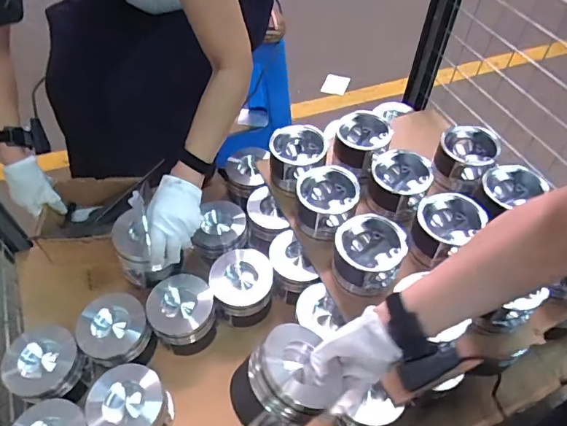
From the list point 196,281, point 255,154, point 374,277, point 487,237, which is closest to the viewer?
point 487,237

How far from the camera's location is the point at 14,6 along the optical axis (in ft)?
1.46

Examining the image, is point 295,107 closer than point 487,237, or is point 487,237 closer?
point 487,237

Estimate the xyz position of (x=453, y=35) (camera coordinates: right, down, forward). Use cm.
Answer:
(36.0, -37.5, 95.3)

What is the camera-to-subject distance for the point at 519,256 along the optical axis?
0.45 meters

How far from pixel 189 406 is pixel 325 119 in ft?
3.63

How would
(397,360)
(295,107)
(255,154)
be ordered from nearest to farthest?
1. (397,360)
2. (255,154)
3. (295,107)

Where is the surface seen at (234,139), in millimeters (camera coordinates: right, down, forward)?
(-133, -198, 1218)

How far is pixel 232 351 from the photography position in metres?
0.81

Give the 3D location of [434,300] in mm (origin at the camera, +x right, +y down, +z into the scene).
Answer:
(168, 98, 501)

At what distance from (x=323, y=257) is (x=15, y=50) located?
4.847 ft

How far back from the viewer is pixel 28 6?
1514mm

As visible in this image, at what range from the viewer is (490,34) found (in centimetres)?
86.6

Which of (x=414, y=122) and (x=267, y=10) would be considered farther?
(x=414, y=122)

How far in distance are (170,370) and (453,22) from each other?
883mm

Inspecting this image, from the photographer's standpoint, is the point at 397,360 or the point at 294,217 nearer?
the point at 397,360

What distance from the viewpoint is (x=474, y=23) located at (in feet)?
2.90

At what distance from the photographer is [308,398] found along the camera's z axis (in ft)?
1.83

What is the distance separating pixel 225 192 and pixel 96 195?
276 millimetres

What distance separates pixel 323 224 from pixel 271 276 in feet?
0.45

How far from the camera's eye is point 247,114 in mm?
1556

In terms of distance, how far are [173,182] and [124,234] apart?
0.12 metres

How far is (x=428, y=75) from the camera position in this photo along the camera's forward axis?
107.3 centimetres
